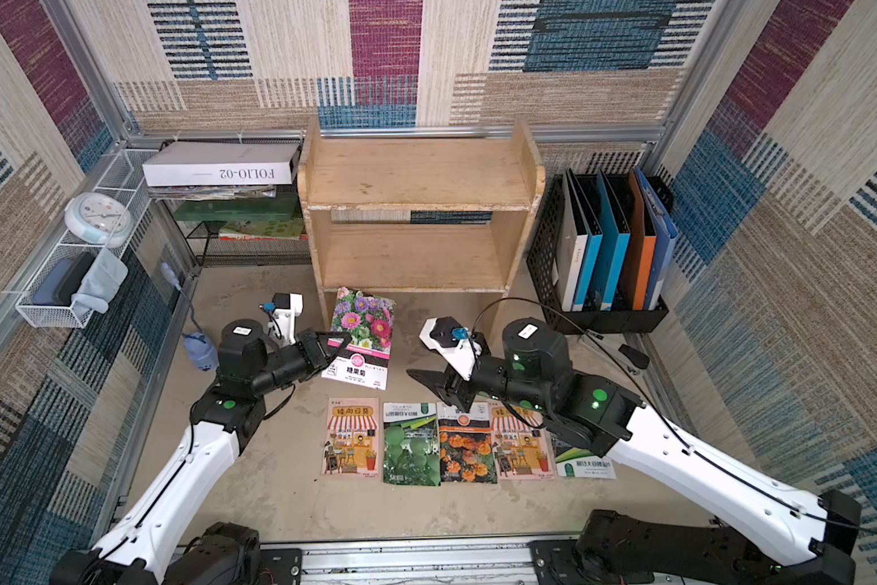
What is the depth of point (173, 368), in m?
1.027
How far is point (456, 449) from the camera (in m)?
0.884
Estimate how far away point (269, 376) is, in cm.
64.6
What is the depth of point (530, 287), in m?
1.177
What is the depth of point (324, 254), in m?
0.947
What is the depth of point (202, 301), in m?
1.147
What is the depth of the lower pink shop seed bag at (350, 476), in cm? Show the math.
Opposite edges: (321, 474), (379, 477)
True size: about 11.6 cm
Apparent size = sqrt((379 - 321)^2 + (477 - 474)^2) = 58 px
Focal length: about 430 px
Distance = focal length * true size / apparent size = 430 * 11.6 / 58 = 86.0 cm
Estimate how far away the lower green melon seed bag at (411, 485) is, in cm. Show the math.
Opposite edges: (383, 484), (439, 486)
True size: about 11.1 cm
Apparent size = sqrt((439 - 383)^2 + (486 - 484)^2) = 56 px
Distance = focal length * true size / apparent size = 430 * 11.1 / 56 = 85.2 cm
